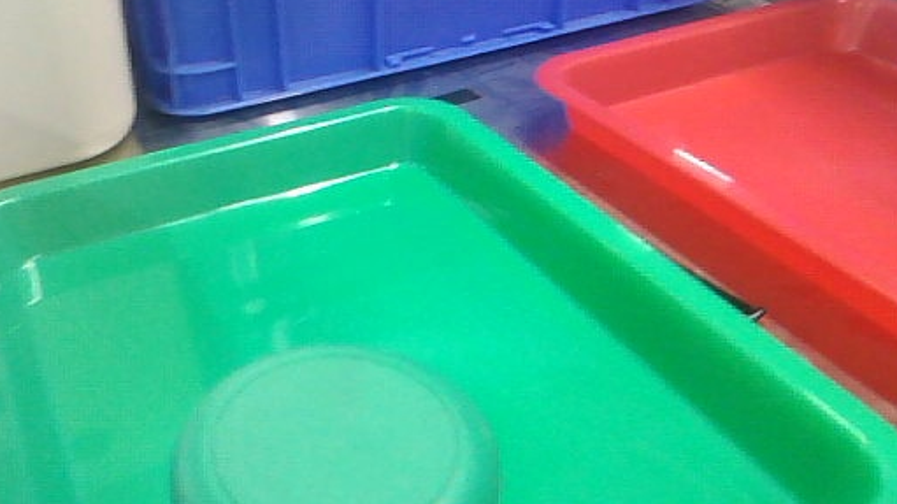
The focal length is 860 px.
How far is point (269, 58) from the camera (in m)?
0.52
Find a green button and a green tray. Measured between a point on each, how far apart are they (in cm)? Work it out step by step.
Green button: at (334, 471), depth ≈ 9.0 cm
Green tray: at (710, 480), depth ≈ 29.0 cm
Gap in the image plane ≈ 12.8 cm
Depth gap = 29.0 − 9.0 = 20.0 cm
Total distance = √(gap in the image plane² + depth gap²) = √(12.8² + 20.0²) = 23.7 cm
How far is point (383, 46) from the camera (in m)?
0.55
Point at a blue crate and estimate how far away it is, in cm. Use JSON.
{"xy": [222, 41], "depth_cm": 50.5}
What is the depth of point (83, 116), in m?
0.47
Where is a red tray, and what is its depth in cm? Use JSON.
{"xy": [752, 137], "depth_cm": 47.5}
